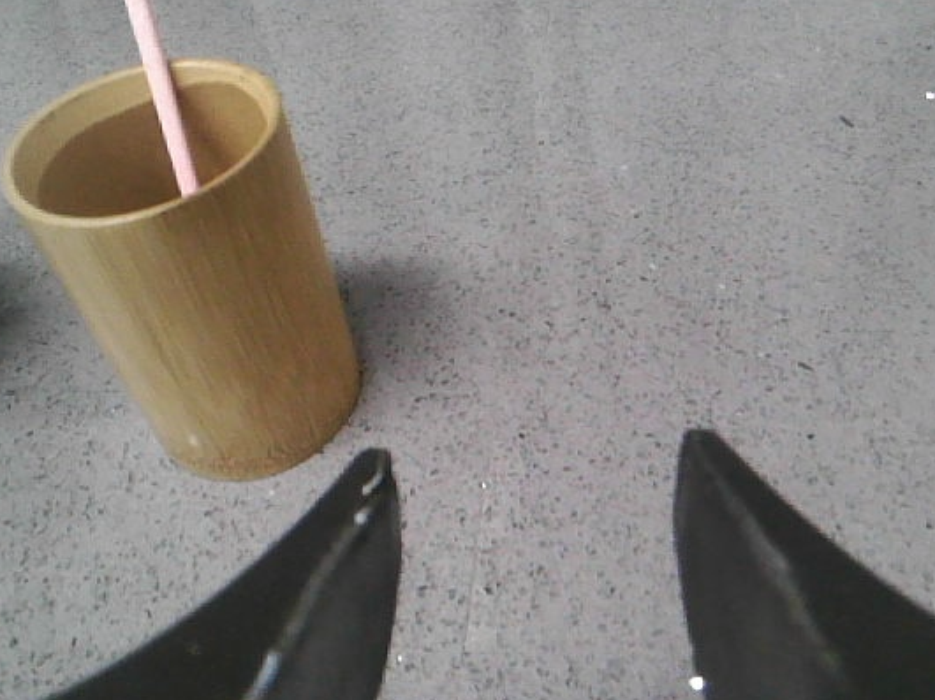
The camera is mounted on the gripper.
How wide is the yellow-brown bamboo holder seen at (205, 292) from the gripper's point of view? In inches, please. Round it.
I'd estimate 3 inches.
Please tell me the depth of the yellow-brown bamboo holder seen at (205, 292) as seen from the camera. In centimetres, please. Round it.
25 centimetres from the camera.
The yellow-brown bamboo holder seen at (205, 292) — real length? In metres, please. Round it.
Approximately 0.15 metres.
